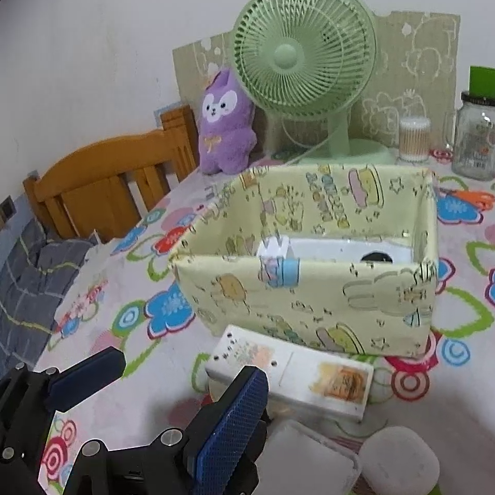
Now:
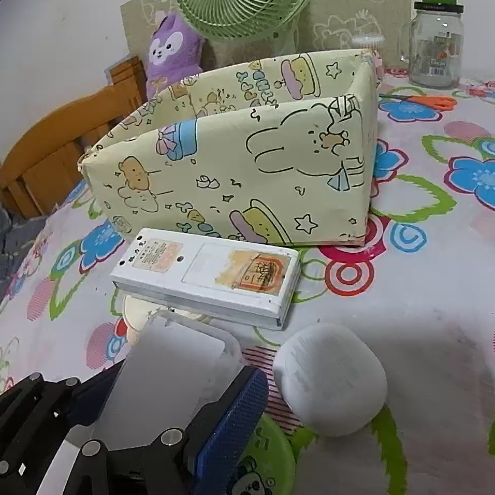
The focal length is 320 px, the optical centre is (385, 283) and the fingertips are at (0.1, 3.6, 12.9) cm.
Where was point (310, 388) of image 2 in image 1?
[389, 476]
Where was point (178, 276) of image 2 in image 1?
[275, 380]
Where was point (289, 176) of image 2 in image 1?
[373, 313]
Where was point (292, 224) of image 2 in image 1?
[369, 342]
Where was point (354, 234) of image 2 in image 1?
[416, 353]
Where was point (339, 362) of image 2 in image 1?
[410, 458]
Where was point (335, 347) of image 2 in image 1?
[407, 447]
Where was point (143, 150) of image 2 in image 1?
[244, 273]
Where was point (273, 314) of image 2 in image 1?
[358, 418]
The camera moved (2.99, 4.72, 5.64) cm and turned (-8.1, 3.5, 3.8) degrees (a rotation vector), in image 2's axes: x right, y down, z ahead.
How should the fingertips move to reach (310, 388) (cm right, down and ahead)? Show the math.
In image 1: (389, 476)
Lens distortion: too large to triangulate
Estimated depth ≈ 12.7 cm
Right of the camera ≈ -3.1 cm
Down from the camera ≈ 4.4 cm
From the fingertips = (right, down, depth) − fingertips = (-3.1, 4.4, 12.7) − (0.1, 3.6, 12.9) = (-3.2, 0.8, -0.2) cm
Would closing now pinch that exact spot? maybe
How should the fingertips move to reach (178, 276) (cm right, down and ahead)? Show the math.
In image 1: (275, 380)
Lens distortion: too large to triangulate
Estimated depth ≈ 15.1 cm
Right of the camera ≈ -11.5 cm
Down from the camera ≈ -0.4 cm
From the fingertips = (right, down, depth) − fingertips = (-11.5, -0.4, 15.1) − (0.1, 3.6, 12.9) = (-11.6, -4.0, 2.2) cm
Would closing now pinch that exact spot? no
